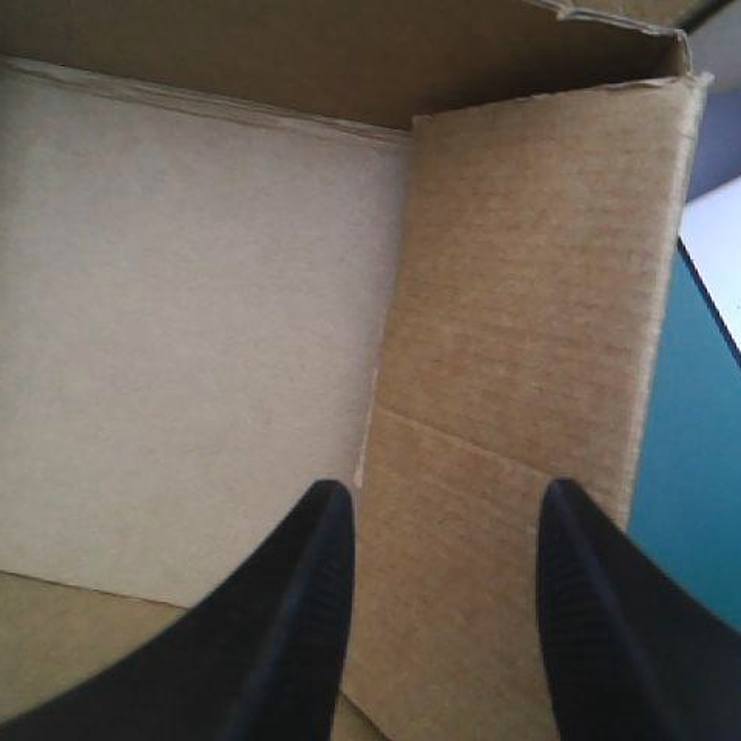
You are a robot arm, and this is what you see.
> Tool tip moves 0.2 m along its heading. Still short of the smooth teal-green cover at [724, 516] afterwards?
no
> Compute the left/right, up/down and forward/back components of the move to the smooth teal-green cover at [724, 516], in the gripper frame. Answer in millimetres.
101 to the right, 83 down and 128 forward
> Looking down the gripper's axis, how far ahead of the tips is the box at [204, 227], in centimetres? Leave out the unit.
15.4
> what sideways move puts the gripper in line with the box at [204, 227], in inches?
3.2 to the left
